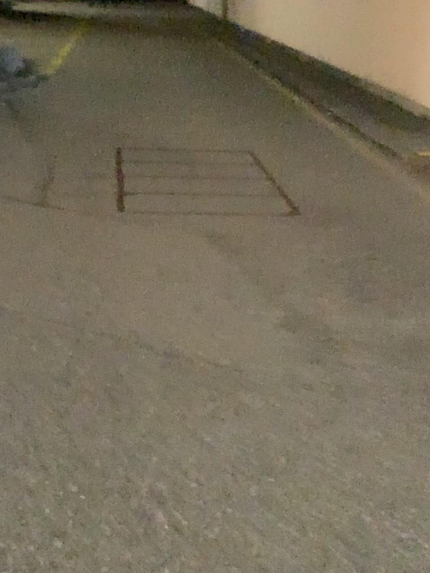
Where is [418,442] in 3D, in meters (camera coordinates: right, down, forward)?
(0.66, 0.51, 2.91)

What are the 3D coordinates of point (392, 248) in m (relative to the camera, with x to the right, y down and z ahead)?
(1.00, -0.22, 5.02)

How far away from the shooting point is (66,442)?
2784mm

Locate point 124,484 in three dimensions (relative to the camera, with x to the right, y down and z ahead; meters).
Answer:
(-0.27, 0.58, 2.59)

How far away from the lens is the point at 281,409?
121 inches

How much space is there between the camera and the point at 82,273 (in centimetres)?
431

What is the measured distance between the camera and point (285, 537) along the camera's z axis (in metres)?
2.38

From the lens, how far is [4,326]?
11.9 ft

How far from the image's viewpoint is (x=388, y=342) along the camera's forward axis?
12.1ft

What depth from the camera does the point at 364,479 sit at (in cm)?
268

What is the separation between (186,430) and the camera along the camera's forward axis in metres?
2.90

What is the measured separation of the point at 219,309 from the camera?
3955 millimetres
